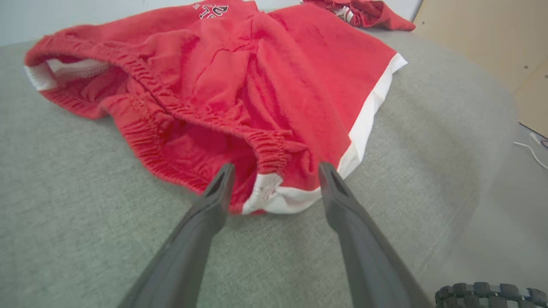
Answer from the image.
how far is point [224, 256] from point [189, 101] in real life 4.3 in
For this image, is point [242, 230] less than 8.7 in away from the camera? Yes
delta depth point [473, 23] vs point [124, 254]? 31.6 in
